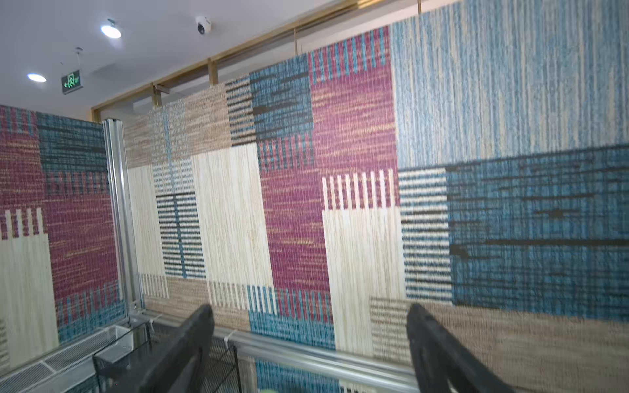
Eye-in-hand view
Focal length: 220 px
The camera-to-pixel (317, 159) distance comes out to 43.0 cm.
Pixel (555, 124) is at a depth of 30.0 cm.
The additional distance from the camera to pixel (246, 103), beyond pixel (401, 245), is 9.3 cm.
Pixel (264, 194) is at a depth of 48.1 cm.
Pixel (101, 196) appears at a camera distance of 63.3 cm.
